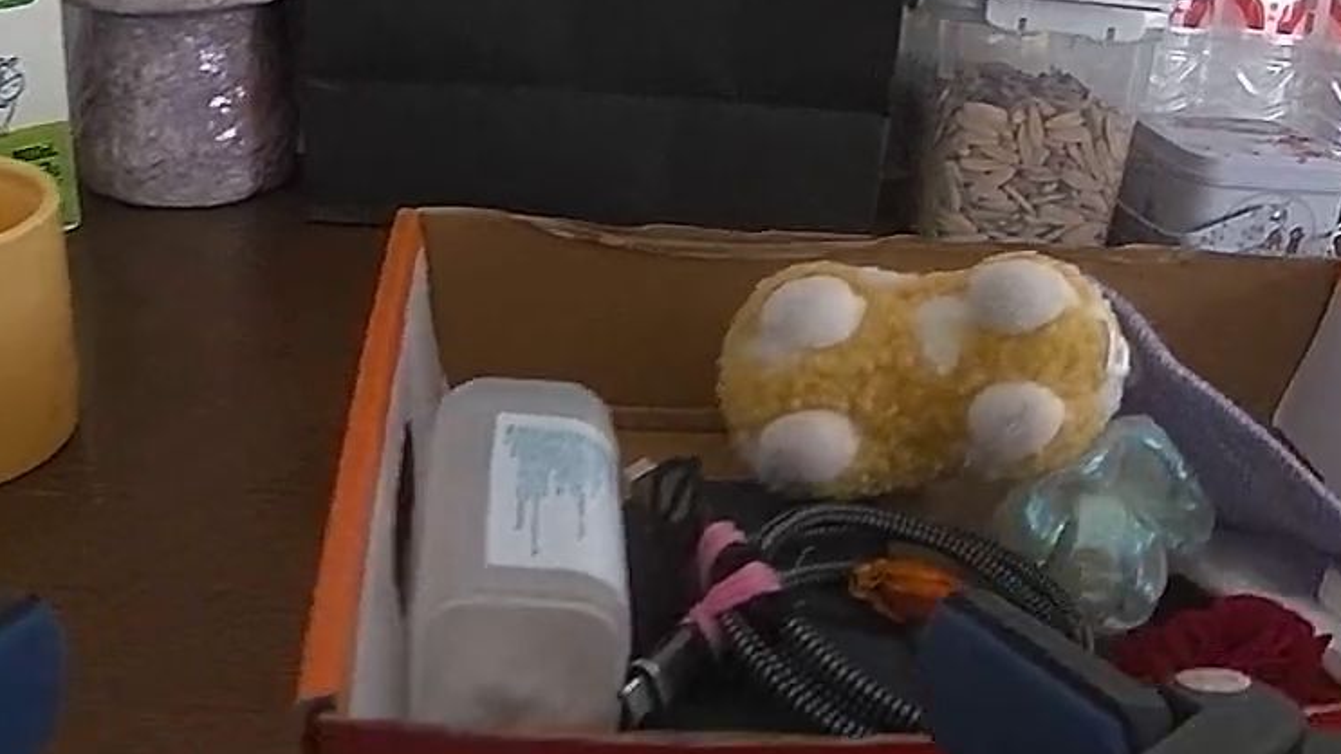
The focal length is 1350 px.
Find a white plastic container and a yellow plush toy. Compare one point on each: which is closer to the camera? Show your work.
White plastic container: at (517, 549), depth ≈ 25.1 cm
Yellow plush toy: at (919, 368), depth ≈ 30.7 cm
Comparison: 25.1 < 30.7
Answer: white plastic container
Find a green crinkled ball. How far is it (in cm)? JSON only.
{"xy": [1109, 513], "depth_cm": 30.2}
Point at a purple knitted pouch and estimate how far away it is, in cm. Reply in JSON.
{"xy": [1298, 495], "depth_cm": 28.5}
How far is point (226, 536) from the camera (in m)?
0.36
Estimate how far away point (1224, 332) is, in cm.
41.3
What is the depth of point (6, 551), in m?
0.35
